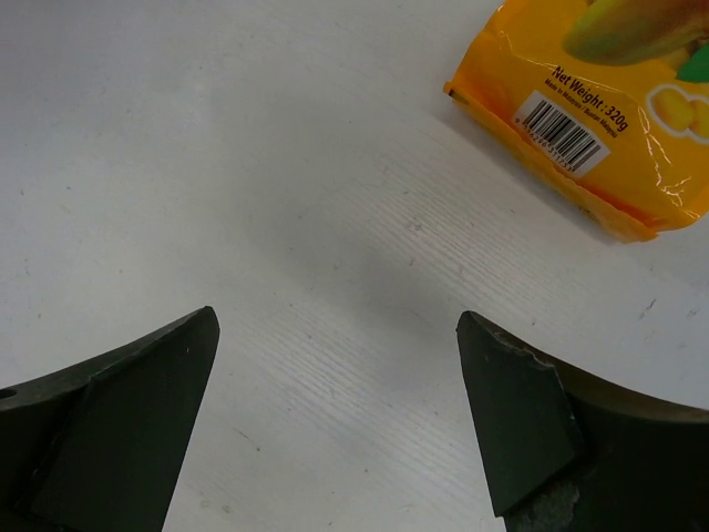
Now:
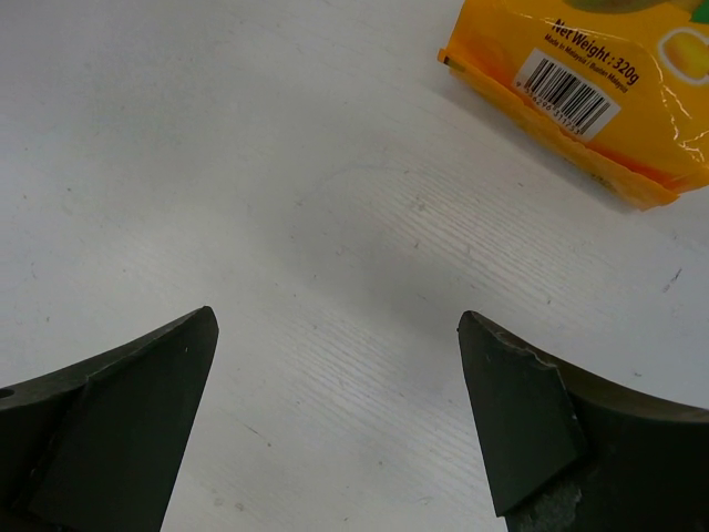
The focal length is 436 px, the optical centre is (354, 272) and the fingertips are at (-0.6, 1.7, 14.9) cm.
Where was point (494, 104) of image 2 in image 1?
[493, 136]
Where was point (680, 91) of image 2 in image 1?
[664, 141]
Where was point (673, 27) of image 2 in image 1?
[660, 83]
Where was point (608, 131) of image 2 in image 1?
[598, 171]
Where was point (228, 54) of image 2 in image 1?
[238, 67]
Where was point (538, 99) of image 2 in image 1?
[535, 135]
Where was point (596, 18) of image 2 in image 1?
[593, 68]
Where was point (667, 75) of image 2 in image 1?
[653, 126]
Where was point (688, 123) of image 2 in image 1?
[669, 170]
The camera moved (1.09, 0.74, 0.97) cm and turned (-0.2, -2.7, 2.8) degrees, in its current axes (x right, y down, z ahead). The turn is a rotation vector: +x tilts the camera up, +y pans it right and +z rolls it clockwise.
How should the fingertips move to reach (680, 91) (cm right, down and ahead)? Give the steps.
In image 1: (664, 141)
Lens distortion: small
Without the rotation = (664, 141) rotated by (0.2, 2.7, -2.8) degrees = (689, 119)
Shift in y = 119 − 91 = 28 px
Pixels from centre = 119 − 272 = -153 px
Depth = (focal length × move down − pixels from centre × move ahead) / shift = (436 × 0.74 − (-153) × 0.97) / 28 = (322.64 − (-148.41)) / 28 = 471.05 / 28 = 16.8 cm
Right of the camera ≈ 12.8 cm
Down from the camera ≈ -7.1 cm
From the fingertips = (right, down, depth) − fingertips = (12.8, -7.1, 16.8) − (-0.6, 1.7, 14.9) = (13.4, -8.8, 1.9) cm
Between the fingers? no
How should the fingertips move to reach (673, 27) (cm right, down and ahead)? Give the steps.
In image 1: (660, 83)
Lens distortion: small
Without the rotation = (660, 83) rotated by (0.2, 2.7, -2.8) degrees = (682, 59)
Shift in y = 59 − 27 = 32 px
Pixels from centre = 59 − 272 = -213 px
Depth = (focal length × move down − pixels from centre × move ahead) / shift = (436 × 0.74 − (-213) × 0.97) / 32 = (322.64 − (-206.61)) / 32 = 529.25 / 32 = 16.5 cm
Right of the camera ≈ 12.2 cm
Down from the camera ≈ -9.3 cm
From the fingertips = (right, down, depth) − fingertips = (12.2, -9.3, 16.5) − (-0.6, 1.7, 14.9) = (12.8, -11.0, 1.6) cm
Between the fingers? no
